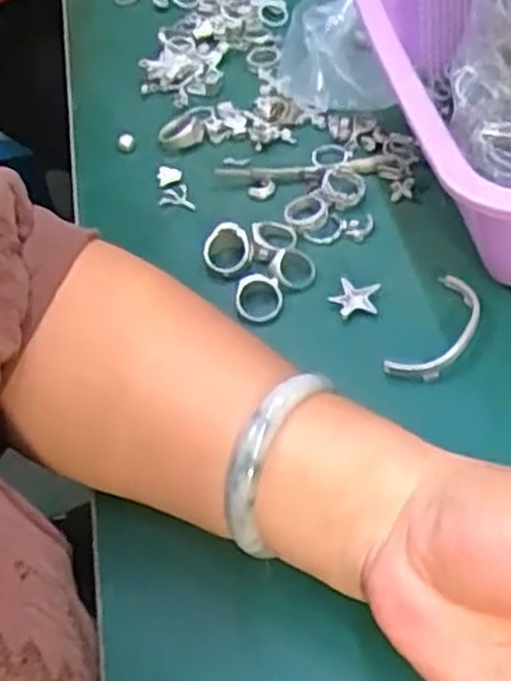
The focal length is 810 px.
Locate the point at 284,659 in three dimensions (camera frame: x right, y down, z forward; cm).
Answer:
(1.1, 11.5, 29.2)

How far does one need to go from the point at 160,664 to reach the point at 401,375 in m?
0.158

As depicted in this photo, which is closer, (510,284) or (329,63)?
(510,284)

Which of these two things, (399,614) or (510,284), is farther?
(510,284)

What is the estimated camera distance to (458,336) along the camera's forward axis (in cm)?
37.2

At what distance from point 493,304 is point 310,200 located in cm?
11.5

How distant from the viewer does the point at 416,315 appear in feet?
1.261

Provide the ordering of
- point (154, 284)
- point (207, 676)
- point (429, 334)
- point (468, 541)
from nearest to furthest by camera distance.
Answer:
1. point (468, 541)
2. point (207, 676)
3. point (154, 284)
4. point (429, 334)

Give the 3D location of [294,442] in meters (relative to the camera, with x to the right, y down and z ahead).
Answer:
(0.013, 0.034, 0.270)

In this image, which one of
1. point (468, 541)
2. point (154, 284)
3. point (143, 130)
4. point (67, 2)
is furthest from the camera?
point (67, 2)

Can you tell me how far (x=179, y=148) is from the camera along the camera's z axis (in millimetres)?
484

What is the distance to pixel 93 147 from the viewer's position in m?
0.502

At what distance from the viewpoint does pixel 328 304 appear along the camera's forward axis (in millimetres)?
395

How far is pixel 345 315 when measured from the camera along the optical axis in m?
0.390

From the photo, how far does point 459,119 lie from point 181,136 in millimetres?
178

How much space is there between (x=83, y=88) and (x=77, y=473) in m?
0.314

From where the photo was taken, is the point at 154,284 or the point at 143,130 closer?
the point at 154,284

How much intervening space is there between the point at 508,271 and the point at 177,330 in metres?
0.168

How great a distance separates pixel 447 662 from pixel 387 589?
27 mm

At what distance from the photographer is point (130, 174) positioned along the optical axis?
1.584 ft

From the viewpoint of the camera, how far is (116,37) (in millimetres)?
589

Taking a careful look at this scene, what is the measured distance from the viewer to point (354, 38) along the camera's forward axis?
0.534m

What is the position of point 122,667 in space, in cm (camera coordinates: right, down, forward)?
(-4.9, 12.1, 29.9)
